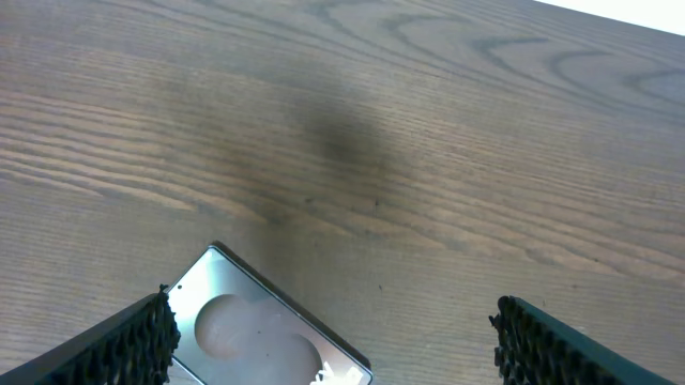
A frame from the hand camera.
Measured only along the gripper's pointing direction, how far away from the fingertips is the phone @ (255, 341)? ~11.1 centimetres
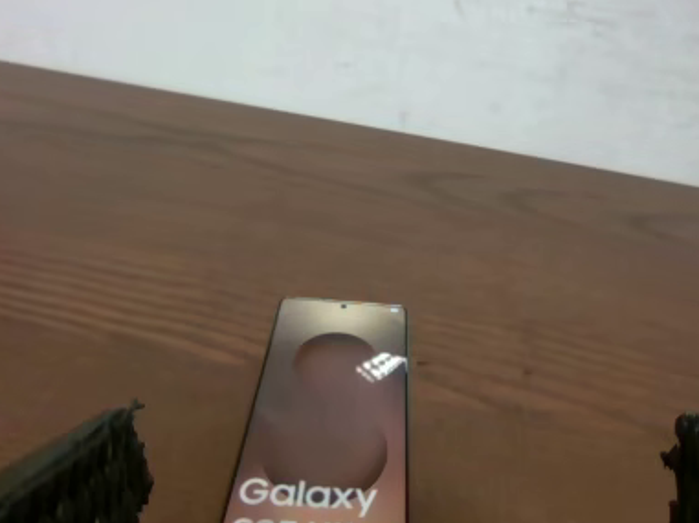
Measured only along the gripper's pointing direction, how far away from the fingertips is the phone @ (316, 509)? ~10.2 centimetres
